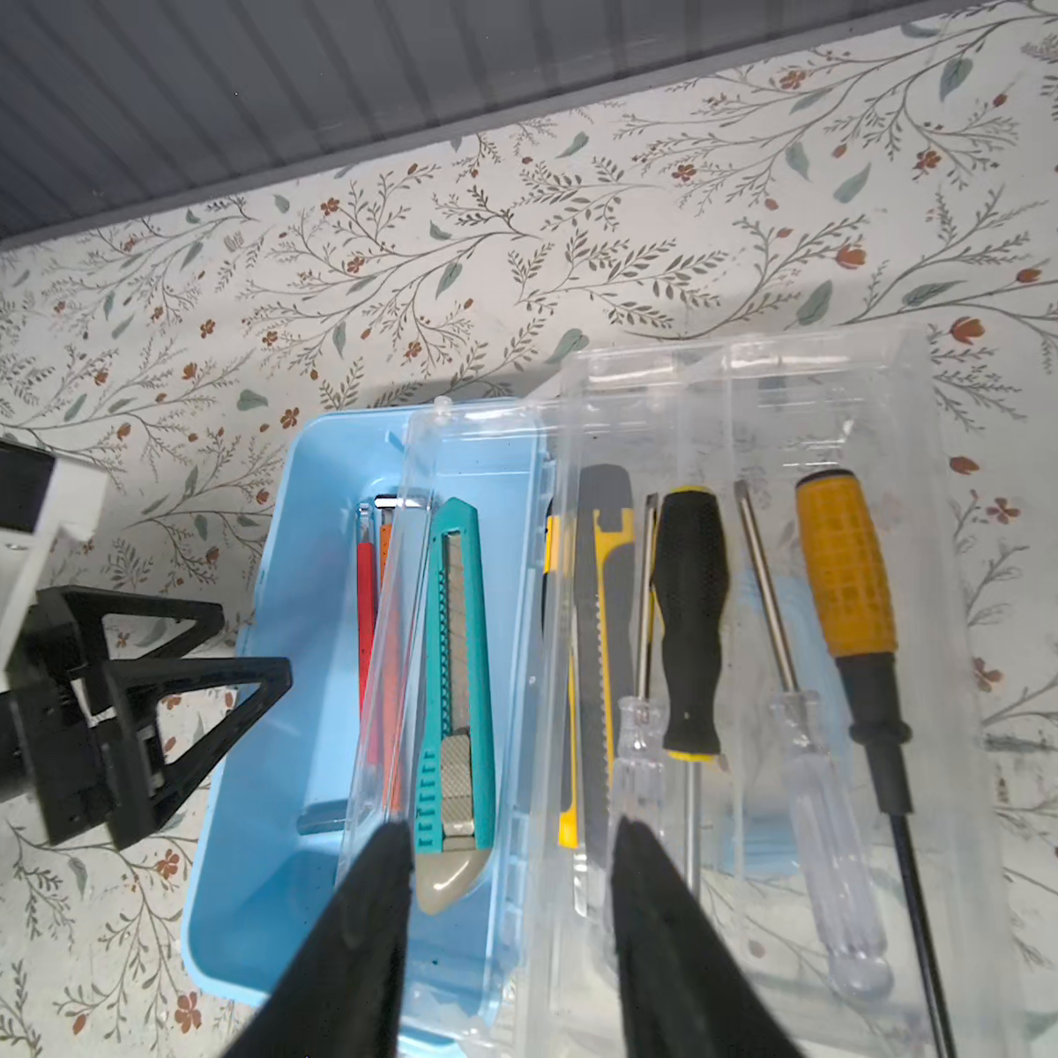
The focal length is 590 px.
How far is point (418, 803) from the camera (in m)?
0.24
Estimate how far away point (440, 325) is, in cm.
43.5
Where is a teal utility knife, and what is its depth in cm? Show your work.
Location: (458, 743)
Edges: (423, 706), (490, 706)
Size in pixels = 490 - 423 = 67 px
Real size: about 2.9 cm
Depth = focal length * real size / size in pixels = 590 * 2.9 / 67 = 25.5 cm
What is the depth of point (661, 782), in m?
0.19
